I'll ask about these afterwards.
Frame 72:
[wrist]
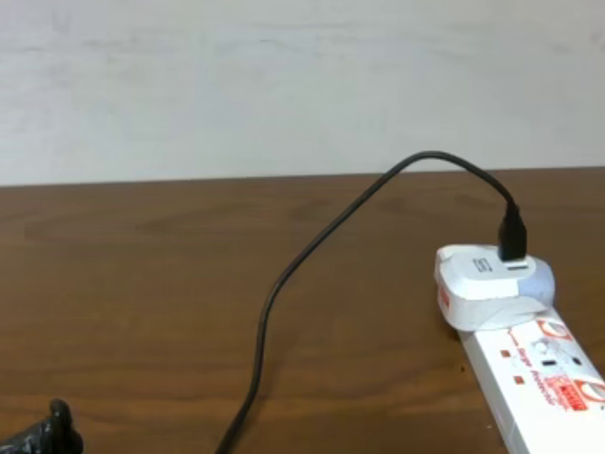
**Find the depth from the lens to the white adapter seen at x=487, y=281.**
~33.3 centimeters

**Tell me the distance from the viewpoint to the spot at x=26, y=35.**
~55.9 centimeters

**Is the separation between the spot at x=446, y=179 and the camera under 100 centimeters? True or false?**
true

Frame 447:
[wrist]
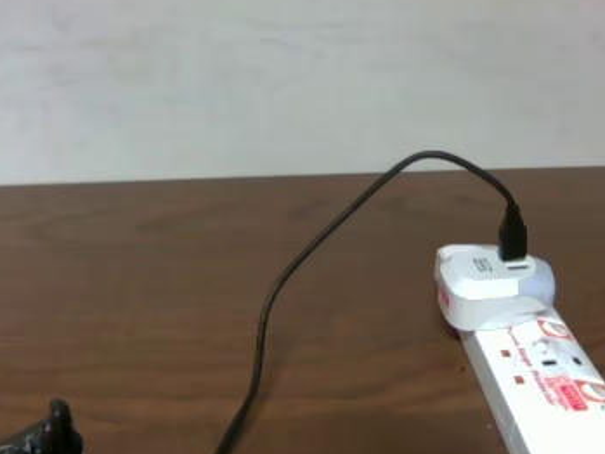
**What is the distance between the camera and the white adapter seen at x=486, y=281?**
~33.3 centimeters

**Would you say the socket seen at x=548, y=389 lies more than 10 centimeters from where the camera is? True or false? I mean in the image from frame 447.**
true

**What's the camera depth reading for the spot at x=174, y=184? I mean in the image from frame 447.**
~62.3 centimeters

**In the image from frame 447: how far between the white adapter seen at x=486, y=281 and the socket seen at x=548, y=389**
~7.2 centimeters

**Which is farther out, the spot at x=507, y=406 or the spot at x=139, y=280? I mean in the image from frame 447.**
the spot at x=139, y=280

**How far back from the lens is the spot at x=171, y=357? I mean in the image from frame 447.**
~37.3 centimeters

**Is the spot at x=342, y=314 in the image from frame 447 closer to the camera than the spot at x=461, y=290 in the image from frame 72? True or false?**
false

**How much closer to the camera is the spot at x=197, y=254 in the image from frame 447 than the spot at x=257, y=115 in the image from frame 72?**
10.7 centimeters

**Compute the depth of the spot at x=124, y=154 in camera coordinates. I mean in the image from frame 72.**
~61.6 centimeters

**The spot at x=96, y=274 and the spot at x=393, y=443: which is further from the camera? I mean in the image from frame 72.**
the spot at x=96, y=274

